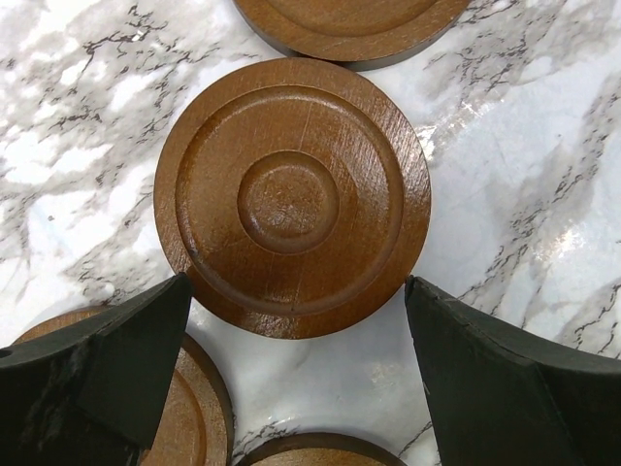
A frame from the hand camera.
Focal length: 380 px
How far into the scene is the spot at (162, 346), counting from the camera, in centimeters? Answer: roughly 12.2 cm
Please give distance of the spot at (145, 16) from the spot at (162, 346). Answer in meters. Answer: roughly 0.134 m
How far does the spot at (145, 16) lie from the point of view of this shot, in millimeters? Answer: roughly 157 mm
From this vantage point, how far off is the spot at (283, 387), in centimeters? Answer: roughly 16.6 cm
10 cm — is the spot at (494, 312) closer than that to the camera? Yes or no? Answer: no
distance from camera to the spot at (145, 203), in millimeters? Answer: roughly 163 mm
